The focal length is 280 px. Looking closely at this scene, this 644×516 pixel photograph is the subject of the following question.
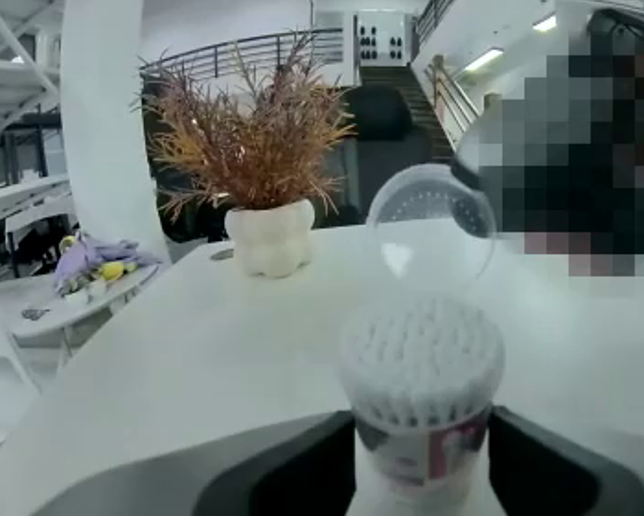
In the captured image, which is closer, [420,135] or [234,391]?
[234,391]

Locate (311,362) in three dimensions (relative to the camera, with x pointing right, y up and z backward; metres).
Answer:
(-0.009, -0.072, -0.190)

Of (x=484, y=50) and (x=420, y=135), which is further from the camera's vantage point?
(x=484, y=50)

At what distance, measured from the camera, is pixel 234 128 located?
27.2 cm

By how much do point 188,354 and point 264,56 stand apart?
275.57 inches

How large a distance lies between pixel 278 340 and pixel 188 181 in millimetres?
1086

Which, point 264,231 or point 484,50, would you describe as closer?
point 264,231

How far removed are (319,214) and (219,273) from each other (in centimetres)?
56.4

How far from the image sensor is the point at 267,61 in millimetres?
5604

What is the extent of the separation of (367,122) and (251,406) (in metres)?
0.888

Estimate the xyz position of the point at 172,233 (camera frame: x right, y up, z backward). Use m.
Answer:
(-0.706, 0.119, -1.328)

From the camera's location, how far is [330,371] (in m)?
0.178

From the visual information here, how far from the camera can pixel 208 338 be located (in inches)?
9.38

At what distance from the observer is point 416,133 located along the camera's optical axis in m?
0.858

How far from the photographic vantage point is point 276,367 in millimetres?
190

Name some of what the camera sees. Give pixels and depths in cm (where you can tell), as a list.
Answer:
- cotton swab container [420, 371]
- dried reddish plant [262, 142]: 27.8 cm
- white pot [271, 238]: 32.4 cm
- clear round lid [427, 222]

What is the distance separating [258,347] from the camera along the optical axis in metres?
0.216

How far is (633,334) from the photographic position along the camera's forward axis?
0.405 ft
